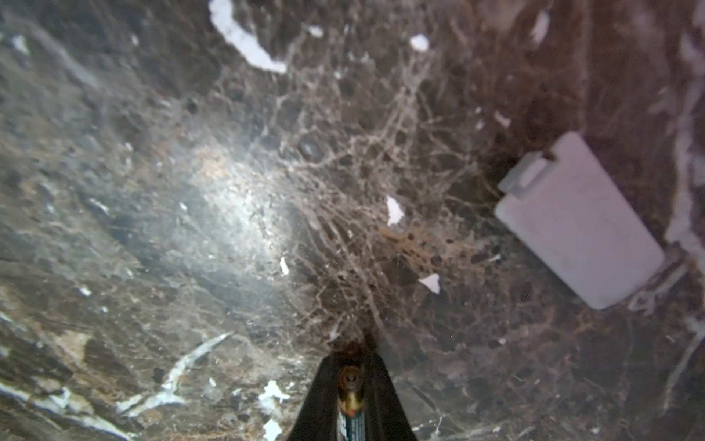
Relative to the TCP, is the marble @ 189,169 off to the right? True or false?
false
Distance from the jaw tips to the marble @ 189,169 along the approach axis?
1.1 cm
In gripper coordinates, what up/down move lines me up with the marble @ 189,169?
7.0 cm up
